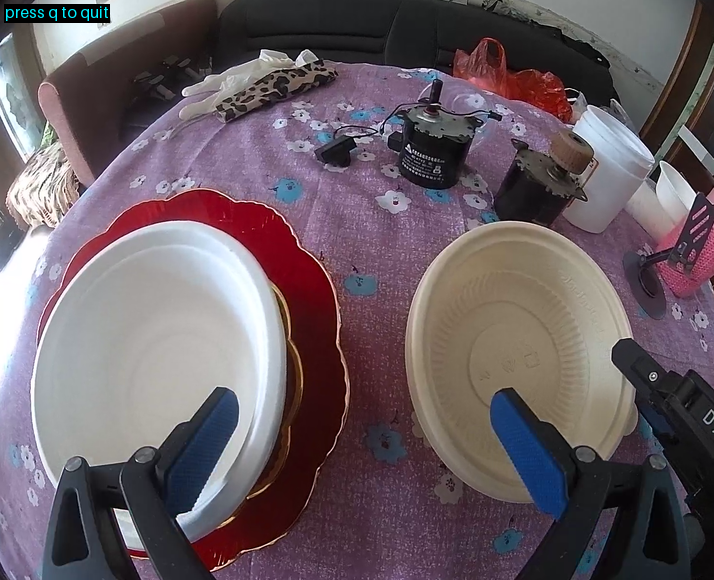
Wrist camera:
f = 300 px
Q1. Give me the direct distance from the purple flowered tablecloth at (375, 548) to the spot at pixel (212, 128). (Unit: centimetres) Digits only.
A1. 40.8

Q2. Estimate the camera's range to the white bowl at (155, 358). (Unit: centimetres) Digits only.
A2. 14.4

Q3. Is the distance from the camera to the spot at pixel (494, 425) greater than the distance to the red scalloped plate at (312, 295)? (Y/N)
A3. N

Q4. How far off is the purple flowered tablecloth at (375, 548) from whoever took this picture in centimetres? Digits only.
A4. 11.3

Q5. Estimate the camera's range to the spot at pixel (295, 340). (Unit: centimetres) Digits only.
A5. 12.7

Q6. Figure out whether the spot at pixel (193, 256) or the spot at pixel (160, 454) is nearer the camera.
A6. spot at pixel (160, 454)

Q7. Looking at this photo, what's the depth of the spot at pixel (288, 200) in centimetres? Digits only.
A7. 22.5

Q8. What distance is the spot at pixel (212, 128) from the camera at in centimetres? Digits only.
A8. 28.4

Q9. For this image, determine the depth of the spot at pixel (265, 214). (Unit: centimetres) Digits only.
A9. 14.8

